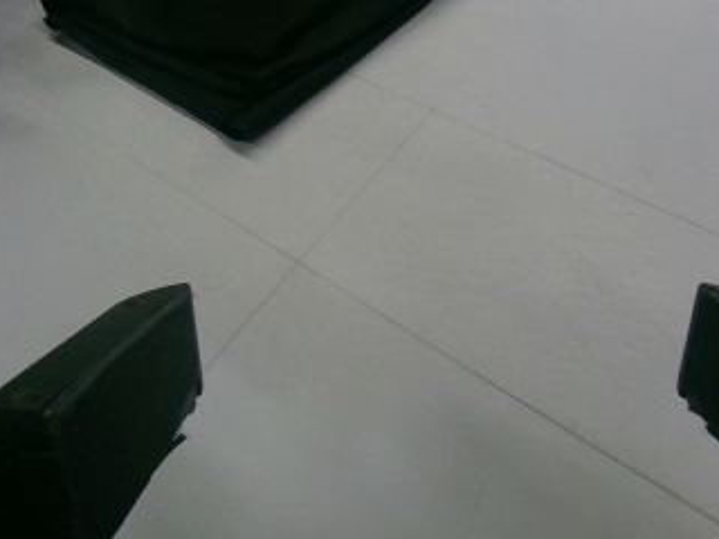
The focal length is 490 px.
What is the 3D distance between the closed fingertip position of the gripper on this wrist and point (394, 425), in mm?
59

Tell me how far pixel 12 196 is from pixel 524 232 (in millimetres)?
214

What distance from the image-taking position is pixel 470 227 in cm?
18.4

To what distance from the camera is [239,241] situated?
19.3 cm

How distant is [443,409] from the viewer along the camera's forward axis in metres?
0.153

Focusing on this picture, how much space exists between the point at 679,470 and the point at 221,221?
0.586 feet

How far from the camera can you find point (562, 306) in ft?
0.540

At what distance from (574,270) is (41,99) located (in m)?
0.258

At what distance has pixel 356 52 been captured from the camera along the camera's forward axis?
23.1 cm

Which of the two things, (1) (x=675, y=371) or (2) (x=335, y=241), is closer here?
(1) (x=675, y=371)

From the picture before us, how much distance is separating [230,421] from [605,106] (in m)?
0.197

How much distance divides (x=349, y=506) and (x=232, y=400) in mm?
50

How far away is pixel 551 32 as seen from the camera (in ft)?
0.763

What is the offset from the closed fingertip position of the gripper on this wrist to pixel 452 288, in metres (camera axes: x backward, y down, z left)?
(-0.061, 0.000, -0.017)

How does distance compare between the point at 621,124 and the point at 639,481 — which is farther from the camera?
the point at 621,124

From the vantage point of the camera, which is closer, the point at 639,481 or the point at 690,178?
the point at 639,481

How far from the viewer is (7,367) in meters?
0.177

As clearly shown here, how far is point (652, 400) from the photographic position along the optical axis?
0.481 feet

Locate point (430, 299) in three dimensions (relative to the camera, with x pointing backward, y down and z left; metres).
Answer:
(-0.171, 0.011, -0.025)

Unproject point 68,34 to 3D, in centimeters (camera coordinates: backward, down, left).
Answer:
(-25.9, -12.1, 14.9)

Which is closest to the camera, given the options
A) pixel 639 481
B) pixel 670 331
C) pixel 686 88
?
pixel 639 481

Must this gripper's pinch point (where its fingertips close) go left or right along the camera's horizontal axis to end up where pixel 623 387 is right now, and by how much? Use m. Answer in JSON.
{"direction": "right", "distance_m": 0.068}

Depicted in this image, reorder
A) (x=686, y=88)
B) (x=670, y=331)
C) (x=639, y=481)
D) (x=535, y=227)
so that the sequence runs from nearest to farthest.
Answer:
1. (x=639, y=481)
2. (x=670, y=331)
3. (x=535, y=227)
4. (x=686, y=88)

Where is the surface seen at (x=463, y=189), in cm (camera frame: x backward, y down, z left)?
(-19.3, -3.2, -4.2)

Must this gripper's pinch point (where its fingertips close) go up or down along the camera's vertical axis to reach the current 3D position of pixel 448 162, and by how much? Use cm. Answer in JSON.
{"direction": "up", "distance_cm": 5.1}

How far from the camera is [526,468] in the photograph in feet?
0.464

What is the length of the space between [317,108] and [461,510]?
0.566 ft
